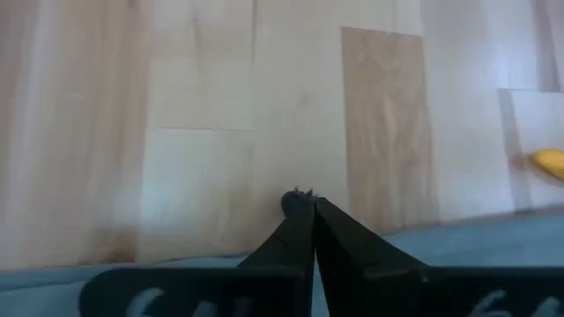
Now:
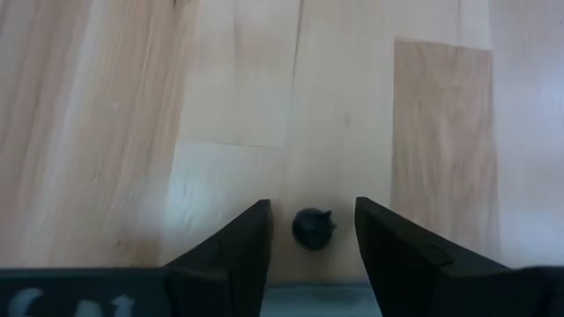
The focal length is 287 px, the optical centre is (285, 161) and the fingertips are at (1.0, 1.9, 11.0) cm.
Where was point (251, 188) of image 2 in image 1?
[223, 171]
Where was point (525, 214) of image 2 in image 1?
[456, 174]
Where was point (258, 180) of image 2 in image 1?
[229, 163]
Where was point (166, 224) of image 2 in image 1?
[143, 213]
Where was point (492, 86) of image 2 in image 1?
[424, 67]
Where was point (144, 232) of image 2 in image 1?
[122, 223]
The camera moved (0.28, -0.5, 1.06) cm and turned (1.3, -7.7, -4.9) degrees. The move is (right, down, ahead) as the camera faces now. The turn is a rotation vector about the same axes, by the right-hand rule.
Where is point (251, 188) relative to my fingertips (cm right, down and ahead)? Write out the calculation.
In image 1: (223, 171)
Lens distortion: small
With the camera's turn undone = (223, 171) rotated by (-1.3, 7.7, 4.9) degrees = (261, 174)
Parallax in y = 174 - 188 = -14 px
Pixels from centre = 174 - 161 = 13 px
Depth = (focal length * move down - pixels from centre * move ahead) / parallax = (287 * (-0.5) - 13 * 1.06) / (-14) = (-143.5 - 13.78) / (-14) = -157.28 / (-14) = 11.2 cm
Right of the camera = (x - centre x) * depth / focal length = (251 - 285) * 11.2 / 287 = -1.3 cm
Down from the camera = (y - centre y) * depth / focal length = (188 - 161) * 11.2 / 287 = 1.1 cm
Offset = (right, down, depth) - fingertips = (-1.3, 1.1, 11.2) - (1.0, 1.9, 11.0) = (-2.3, -0.8, 0.2) cm
If I closed now, would that point be between the fingertips? maybe
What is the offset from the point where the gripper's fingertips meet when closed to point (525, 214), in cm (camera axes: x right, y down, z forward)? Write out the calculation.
In image 1: (456, 174)
Lens distortion: small, but the shift is too small to rely on once the turn is undone
Depth by eye ~ 11.4 cm
Right of the camera ~ 9.7 cm
Down from the camera ~ 2.1 cm
Offset = (right, down, depth) - fingertips = (9.7, 2.1, 11.4) - (1.0, 1.9, 11.0) = (8.7, 0.2, 0.4) cm
If I closed now, would that point be between the fingertips? no
